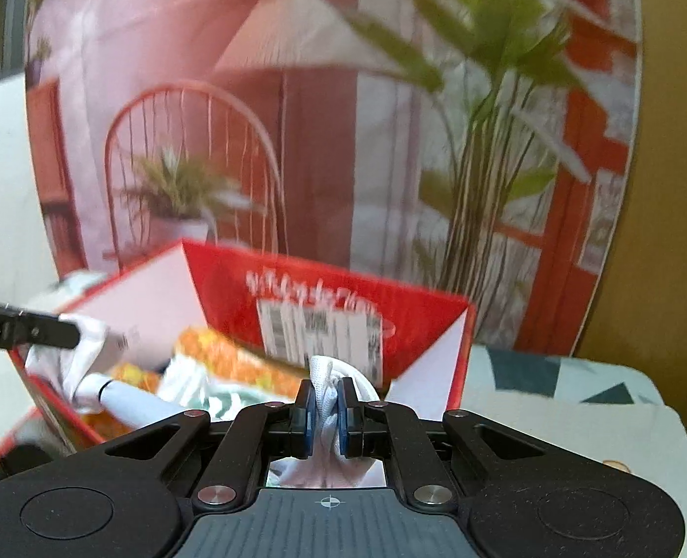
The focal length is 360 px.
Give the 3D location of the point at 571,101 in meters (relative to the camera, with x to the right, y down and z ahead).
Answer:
(0.300, -0.237, 0.373)

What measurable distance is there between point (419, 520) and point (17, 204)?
1.284 m

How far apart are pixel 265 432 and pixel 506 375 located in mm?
386

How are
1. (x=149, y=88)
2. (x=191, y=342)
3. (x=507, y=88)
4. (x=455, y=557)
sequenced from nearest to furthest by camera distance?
(x=455, y=557) < (x=191, y=342) < (x=507, y=88) < (x=149, y=88)

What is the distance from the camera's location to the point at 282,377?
0.286 metres

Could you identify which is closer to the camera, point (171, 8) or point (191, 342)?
point (191, 342)

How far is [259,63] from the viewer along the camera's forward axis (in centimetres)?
46.4

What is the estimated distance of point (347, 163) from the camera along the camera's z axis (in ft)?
1.668

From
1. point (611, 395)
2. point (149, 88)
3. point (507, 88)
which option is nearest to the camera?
point (611, 395)

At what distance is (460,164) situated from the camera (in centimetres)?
46.2

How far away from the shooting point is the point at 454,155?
46.0 centimetres

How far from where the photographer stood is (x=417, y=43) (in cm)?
40.2

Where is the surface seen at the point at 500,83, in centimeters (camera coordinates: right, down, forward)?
(20.3, -25.4, 39.5)

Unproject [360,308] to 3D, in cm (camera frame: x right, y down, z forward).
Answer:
(1.5, 2.5, 31.7)

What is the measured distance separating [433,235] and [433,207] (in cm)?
4.1

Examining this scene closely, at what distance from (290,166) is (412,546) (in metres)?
0.538

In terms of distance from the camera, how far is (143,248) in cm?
68.6

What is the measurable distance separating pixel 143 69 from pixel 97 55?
0.150 metres

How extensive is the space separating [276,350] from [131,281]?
0.166 metres

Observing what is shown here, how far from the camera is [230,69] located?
0.477 meters

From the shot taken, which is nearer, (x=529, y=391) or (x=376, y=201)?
(x=529, y=391)

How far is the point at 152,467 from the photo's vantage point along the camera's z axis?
0.057 metres
